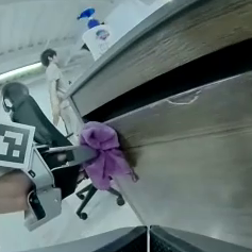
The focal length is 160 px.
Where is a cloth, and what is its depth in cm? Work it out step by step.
Pixel: (104, 154)
Opposite edges: (87, 122), (113, 180)
Size in pixels = √((113 - 87)² + (180 - 122)²) = 64 px
Real size ≈ 12.9 cm
Distance from the camera = focal length × real size / size in pixels = 160 × 12.9 / 64 = 32.2 cm
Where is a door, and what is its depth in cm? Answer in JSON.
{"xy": [232, 154], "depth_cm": 19.2}
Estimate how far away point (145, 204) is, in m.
0.388
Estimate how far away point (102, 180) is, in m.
0.307
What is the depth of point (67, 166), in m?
0.250
